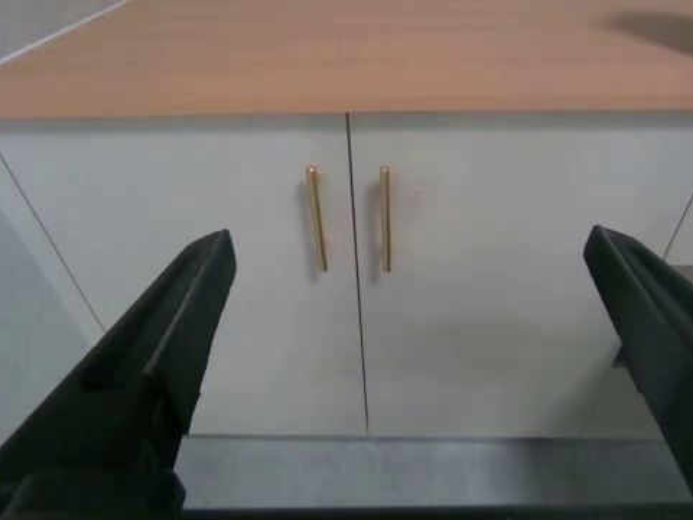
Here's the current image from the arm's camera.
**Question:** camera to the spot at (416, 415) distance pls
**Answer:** 90.6cm.

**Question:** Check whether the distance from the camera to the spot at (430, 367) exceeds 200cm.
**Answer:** No.

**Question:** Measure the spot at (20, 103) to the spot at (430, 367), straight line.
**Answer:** 66.0cm.

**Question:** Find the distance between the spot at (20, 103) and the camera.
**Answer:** 51.7cm.

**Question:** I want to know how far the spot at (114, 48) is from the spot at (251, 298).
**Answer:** 38.1cm.

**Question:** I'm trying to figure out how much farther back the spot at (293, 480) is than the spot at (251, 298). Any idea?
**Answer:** 31.7cm.

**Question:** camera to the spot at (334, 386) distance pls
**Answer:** 85.0cm.

